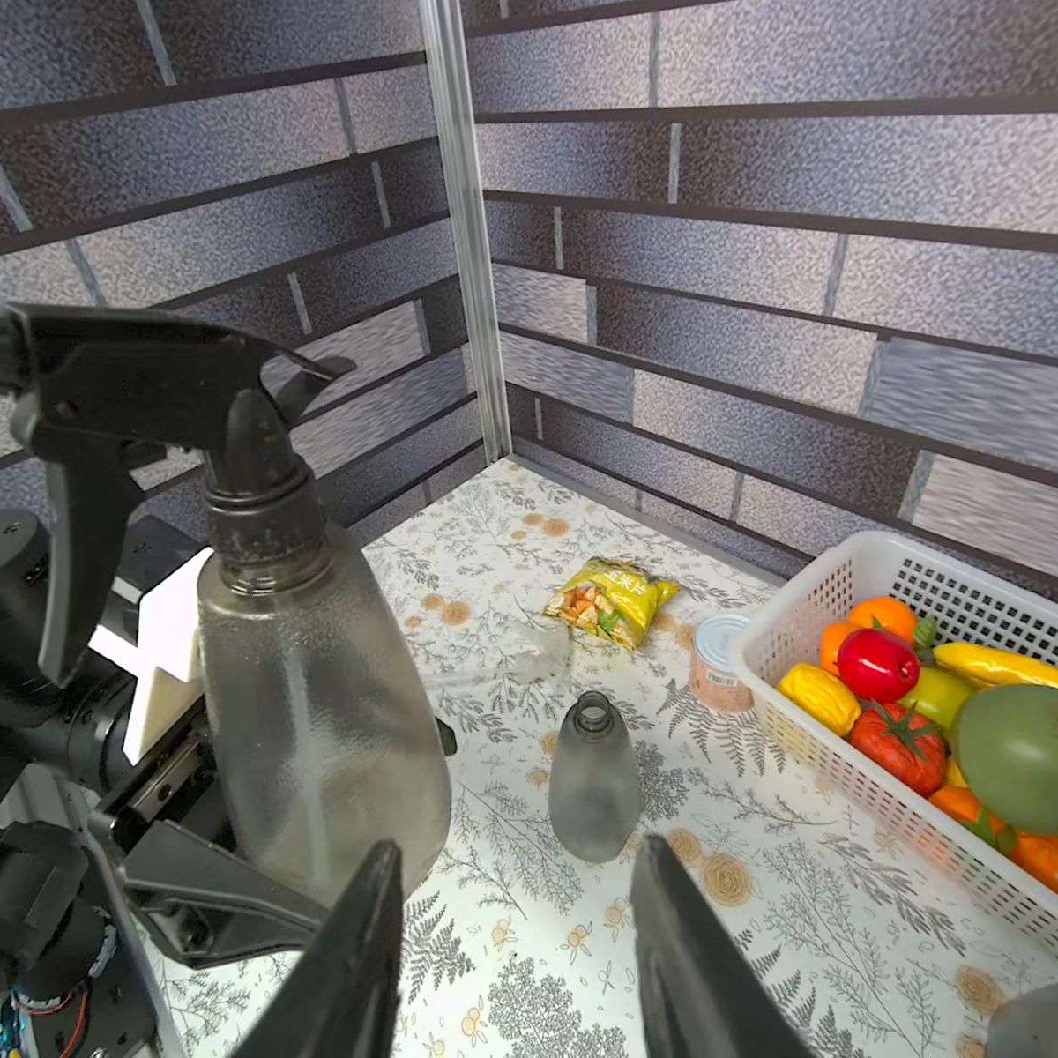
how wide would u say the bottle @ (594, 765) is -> Best guess: 6.9 cm.
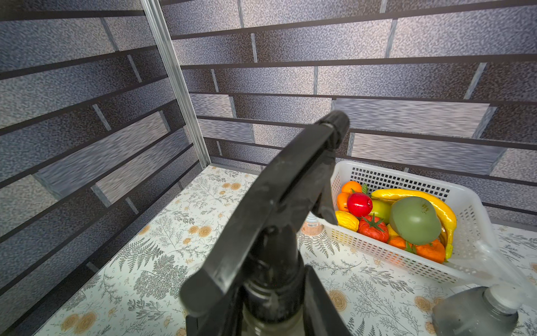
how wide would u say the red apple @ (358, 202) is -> Best guess: 6.1 cm.
